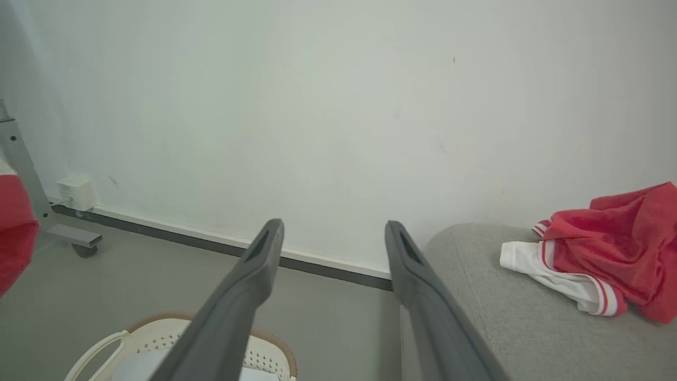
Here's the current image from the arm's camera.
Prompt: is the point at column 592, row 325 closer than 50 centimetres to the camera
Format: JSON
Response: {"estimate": true}

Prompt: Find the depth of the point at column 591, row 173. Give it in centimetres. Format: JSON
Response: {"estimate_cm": 50.8}

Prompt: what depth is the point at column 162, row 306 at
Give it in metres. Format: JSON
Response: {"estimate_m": 0.620}

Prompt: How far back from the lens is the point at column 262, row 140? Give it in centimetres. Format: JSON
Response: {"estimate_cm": 61.5}

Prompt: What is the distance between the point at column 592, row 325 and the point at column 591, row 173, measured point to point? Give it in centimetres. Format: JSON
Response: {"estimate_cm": 41.0}

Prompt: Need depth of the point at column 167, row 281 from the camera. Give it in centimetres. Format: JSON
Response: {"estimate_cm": 68.7}

